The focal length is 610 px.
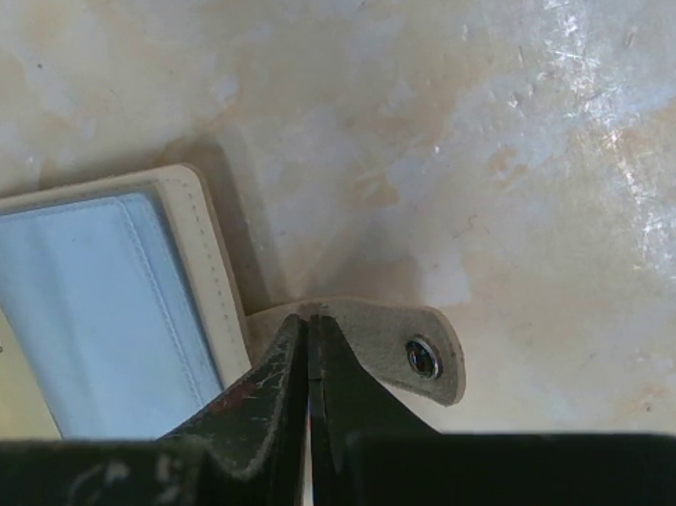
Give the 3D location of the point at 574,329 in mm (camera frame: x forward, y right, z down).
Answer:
(143, 56, 18)

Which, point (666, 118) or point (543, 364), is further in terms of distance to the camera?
point (543, 364)

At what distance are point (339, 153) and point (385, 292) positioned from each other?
0.036 m

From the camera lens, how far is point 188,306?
14.9cm

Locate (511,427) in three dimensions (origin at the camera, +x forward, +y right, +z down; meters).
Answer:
(0.156, 0.044, 0.044)

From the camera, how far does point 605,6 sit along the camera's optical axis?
0.118 metres

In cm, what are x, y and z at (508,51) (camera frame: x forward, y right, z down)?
(12.3, 3.5, -4.1)

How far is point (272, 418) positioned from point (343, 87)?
75 mm

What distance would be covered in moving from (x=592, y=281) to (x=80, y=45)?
12.8cm

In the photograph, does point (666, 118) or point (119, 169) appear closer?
point (666, 118)

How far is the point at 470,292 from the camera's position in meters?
0.144

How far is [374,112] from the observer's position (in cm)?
13.1

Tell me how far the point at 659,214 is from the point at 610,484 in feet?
0.376

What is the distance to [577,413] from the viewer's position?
15.2cm

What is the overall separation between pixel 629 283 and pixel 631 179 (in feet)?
0.079

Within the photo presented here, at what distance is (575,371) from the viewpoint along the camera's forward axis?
14.7cm

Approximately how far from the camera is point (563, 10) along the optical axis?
0.390 ft

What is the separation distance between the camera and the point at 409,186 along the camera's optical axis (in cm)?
13.6

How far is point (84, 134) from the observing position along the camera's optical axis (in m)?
0.142

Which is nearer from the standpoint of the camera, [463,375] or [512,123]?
[512,123]

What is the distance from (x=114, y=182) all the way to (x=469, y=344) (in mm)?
94
